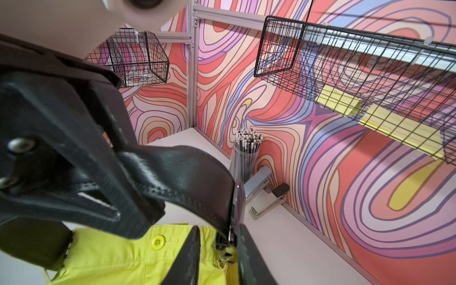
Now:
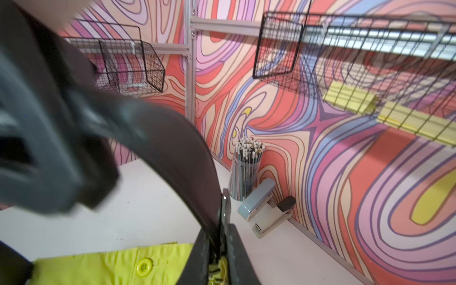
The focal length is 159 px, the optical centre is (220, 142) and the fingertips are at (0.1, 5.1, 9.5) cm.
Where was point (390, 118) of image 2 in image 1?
[369, 121]
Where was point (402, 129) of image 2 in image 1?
[378, 131]
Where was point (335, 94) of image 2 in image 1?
[326, 97]
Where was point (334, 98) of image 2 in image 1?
[325, 100]
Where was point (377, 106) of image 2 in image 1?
[364, 107]
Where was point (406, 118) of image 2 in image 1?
[382, 122]
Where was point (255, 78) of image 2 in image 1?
[256, 75]
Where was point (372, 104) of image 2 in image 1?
[356, 109]
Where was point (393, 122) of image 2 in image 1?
[371, 126]
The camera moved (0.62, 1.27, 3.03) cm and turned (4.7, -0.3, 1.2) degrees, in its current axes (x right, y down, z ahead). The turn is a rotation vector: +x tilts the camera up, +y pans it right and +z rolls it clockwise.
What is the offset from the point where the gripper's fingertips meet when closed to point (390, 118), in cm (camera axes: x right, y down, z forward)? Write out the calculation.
Same point in image 1: (369, 121)
Lens distortion: small
Without the rotation = (369, 121) rotated by (-4.7, 0.3, -1.2) degrees = (369, 131)
Shift in x = 369 - 390 = -21 px
Pixels from centre = 369 - 220 = 149 px
Depth = (focal length × move right - pixels from centre × move ahead) / shift = (159 × 0.62 - 149 × 3.03) / (-21) = (98.58 - 451.47) / (-21) = -352.89 / (-21) = 16.8 cm
Right of the camera = (x - centre x) × depth / focal length = (390 - 220) × 16.8 / 159 = 18.0 cm
Down from the camera = (y - centre y) × depth / focal length = (118 - 142) × 16.8 / 159 = -2.5 cm
Offset = (right, down, depth) - fingertips = (18.0, -2.5, 16.8) - (0.1, 5.1, 9.5) = (17.9, -7.6, 7.3) cm
Between the fingers? no
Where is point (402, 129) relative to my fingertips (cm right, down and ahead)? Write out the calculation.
Same point in image 1: (378, 131)
Lens distortion: small
Without the rotation = (378, 131) rotated by (-4.7, 0.3, -1.2) degrees = (379, 141)
Shift in x = 379 - 402 = -23 px
Pixels from centre = 379 - 220 = 159 px
Depth = (focal length × move right - pixels from centre × move ahead) / shift = (159 × 0.62 - 159 × 3.03) / (-23) = (98.58 - 481.77) / (-23) = -383.19 / (-23) = 16.7 cm
Right of the camera = (x - centre x) × depth / focal length = (402 - 220) × 16.7 / 159 = 19.1 cm
Down from the camera = (y - centre y) × depth / focal length = (129 - 142) × 16.7 / 159 = -1.4 cm
Offset = (right, down, depth) - fingertips = (19.1, -1.4, 16.7) - (0.1, 5.1, 9.5) = (19.0, -6.5, 7.2) cm
Between the fingers? no
